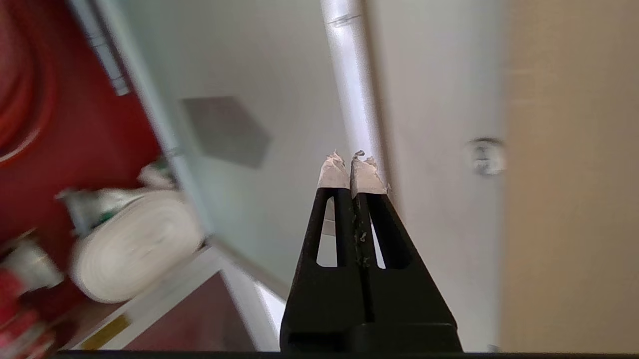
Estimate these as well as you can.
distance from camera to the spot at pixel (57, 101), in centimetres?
About 61.6 centimetres.

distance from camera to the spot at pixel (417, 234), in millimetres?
It's roughly 545 millimetres from the lens.

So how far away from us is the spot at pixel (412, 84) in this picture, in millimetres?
443 millimetres from the camera.

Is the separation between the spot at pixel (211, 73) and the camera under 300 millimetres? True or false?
false

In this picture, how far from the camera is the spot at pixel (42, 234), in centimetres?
67.9 centimetres or so.

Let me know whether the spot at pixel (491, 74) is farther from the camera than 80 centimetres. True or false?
false

